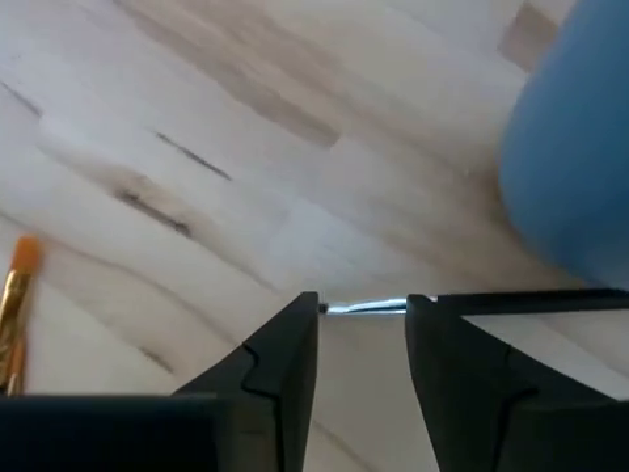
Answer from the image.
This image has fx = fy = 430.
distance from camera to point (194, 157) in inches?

5.2

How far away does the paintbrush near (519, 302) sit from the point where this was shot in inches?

4.6

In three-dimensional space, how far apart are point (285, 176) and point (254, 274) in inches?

1.2

